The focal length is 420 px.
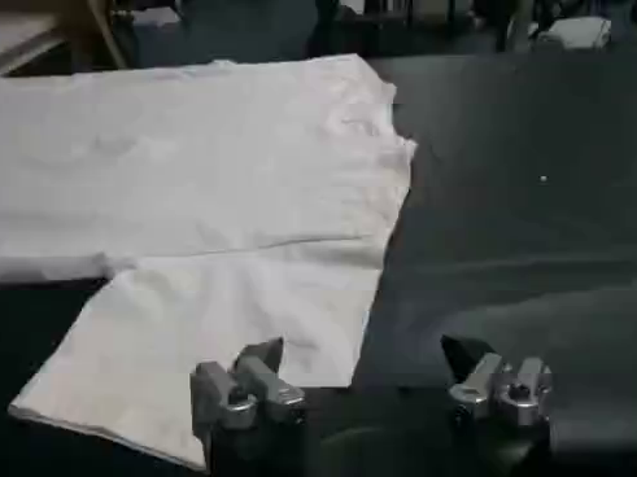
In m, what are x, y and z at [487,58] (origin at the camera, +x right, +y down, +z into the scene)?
(0.257, -0.274, 0.630)

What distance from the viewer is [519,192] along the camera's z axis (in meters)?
0.37

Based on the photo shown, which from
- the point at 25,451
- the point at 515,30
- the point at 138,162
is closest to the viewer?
the point at 25,451

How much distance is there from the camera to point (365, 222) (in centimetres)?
35.1

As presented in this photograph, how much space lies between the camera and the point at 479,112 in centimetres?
49.9

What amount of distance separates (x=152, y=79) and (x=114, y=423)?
0.56 m

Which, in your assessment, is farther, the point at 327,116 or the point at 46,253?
the point at 327,116

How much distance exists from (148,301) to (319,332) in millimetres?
126

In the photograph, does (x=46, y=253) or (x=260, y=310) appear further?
(x=46, y=253)

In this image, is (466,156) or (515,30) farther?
(515,30)

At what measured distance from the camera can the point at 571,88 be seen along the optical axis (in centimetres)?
53.4

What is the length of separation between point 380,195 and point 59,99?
52.5 centimetres

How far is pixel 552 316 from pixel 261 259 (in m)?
0.21

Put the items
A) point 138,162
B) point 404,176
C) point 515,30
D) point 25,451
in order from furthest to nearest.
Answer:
point 515,30, point 138,162, point 404,176, point 25,451

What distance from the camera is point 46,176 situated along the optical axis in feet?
1.49

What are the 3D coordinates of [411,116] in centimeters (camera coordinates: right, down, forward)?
(11.3, -14.8, 50.7)

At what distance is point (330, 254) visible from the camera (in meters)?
0.33

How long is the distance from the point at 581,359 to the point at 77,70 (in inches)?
56.51

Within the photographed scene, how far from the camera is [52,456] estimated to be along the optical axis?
23.0 centimetres

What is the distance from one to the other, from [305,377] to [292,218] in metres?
0.16

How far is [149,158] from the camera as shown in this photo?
466 millimetres

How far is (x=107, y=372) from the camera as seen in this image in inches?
10.32

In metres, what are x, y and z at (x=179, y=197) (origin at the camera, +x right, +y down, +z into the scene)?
(-0.128, -0.038, 0.402)
